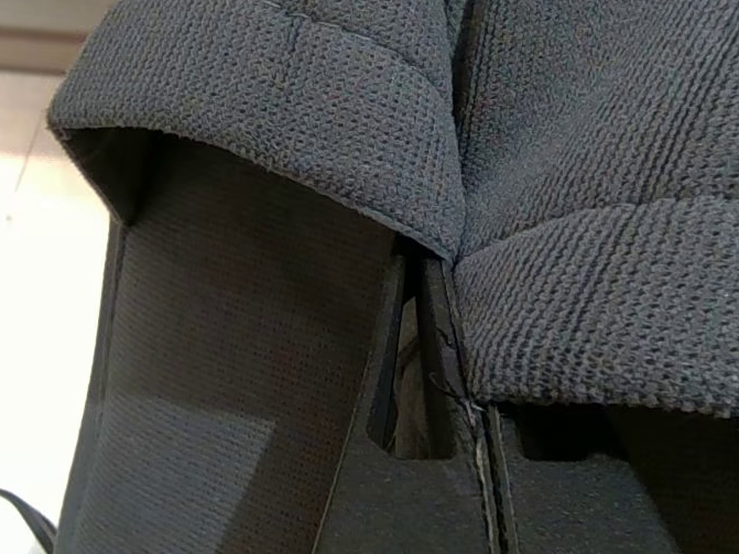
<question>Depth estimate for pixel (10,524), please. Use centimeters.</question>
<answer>Maybe 42.4 cm.</answer>
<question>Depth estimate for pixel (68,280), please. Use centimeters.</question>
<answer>Maybe 77.0 cm.</answer>
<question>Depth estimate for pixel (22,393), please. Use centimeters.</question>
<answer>Maybe 71.1 cm.</answer>
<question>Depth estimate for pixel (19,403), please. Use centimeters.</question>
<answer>Maybe 70.6 cm.</answer>
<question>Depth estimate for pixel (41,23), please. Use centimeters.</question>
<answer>Maybe 83.5 cm.</answer>
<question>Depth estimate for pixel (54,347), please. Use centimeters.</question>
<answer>Maybe 73.5 cm.</answer>
